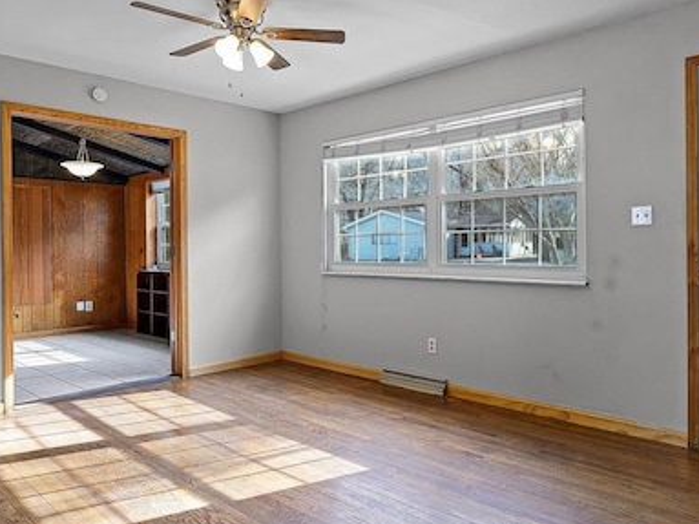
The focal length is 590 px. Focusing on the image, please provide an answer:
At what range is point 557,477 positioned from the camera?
282 cm

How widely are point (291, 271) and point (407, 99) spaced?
6.73 feet

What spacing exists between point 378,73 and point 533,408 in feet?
8.94

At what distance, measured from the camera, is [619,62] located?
3495mm

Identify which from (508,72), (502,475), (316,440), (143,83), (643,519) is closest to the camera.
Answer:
(643,519)

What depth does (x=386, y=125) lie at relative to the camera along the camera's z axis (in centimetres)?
492

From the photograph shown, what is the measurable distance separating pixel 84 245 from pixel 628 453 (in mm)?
7575

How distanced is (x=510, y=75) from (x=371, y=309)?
2197 mm

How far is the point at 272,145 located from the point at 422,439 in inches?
137

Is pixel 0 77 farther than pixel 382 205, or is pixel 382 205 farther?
pixel 382 205

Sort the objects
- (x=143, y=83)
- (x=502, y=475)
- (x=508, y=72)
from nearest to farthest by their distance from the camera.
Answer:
(x=502, y=475) → (x=508, y=72) → (x=143, y=83)

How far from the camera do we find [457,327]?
14.5ft

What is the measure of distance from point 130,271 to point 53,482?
614cm

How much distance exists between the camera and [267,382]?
4.97m

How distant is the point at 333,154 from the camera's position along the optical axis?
5.41 meters

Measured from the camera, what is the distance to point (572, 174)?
382 centimetres

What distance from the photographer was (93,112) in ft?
15.3

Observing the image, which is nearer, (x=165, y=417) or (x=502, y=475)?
(x=502, y=475)

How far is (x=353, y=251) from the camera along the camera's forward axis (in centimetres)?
541

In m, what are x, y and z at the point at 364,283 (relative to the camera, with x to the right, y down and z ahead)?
(0.13, 0.19, 5.15)

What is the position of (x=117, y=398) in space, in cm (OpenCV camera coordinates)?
(-175, 104, 455)

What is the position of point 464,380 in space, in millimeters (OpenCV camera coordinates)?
(865, 889, 4363)

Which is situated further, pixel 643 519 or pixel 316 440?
pixel 316 440
